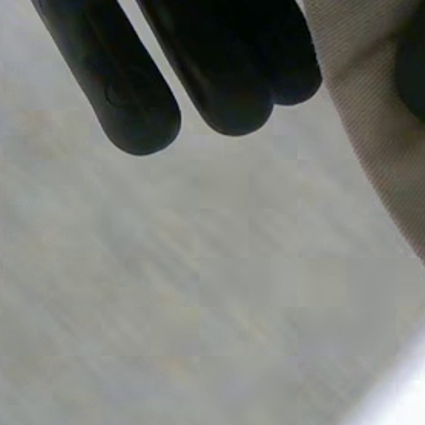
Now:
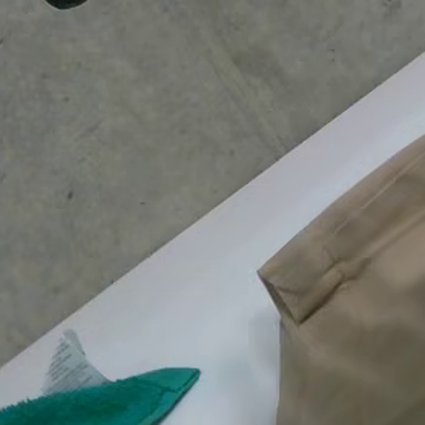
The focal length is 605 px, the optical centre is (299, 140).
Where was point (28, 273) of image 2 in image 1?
[267, 417]
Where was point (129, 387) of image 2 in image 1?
out of view
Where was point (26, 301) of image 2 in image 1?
out of view
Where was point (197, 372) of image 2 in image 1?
out of view
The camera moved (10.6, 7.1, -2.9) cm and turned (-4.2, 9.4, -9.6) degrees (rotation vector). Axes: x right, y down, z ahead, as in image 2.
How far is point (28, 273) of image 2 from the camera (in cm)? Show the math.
Match in image 1: (267, 417)
Lens distortion: small
Without the rotation = (267, 417) rotated by (4.2, -9.4, 9.6) degrees = (126, 355)
Disparity in x = 126 - 28 = 98 px
Pixels from centre = 126 - 299 = -173 px
Depth = (focal length × move right - pixels from centre × move ahead) / disparity = (605 × 10.6 - (-173) × (-2.9)) / 98 = (6413 - 501.7) / 98 = 5911.3 / 98 = 60.3 cm
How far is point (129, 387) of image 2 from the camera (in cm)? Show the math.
Match in image 1: out of view, so can't triangulate
Depth ≈ 33.3 cm
